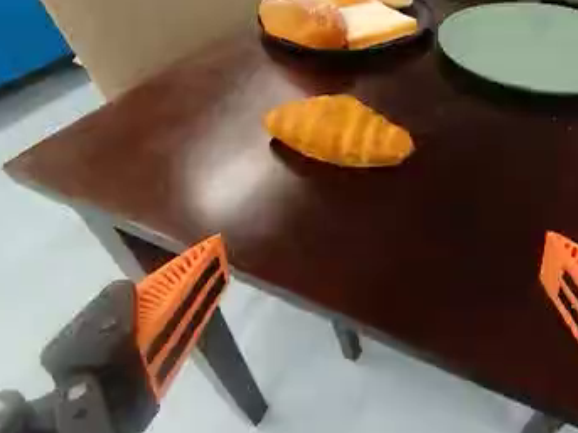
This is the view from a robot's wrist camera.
**Question:** how far the surface at column 54, row 105 from the green plate near column 546, row 48
I need it in inches.
**Answer:** 75.1 in

**Question:** Where along the depth axis is the green plate near column 546, row 48, counting from the camera? I need it in inches.
**Answer:** 17.4 in

**Question:** how far away is the surface at column 364, row 235 from the surface at column 37, row 76
I need it in inches.
**Answer:** 86.5 in

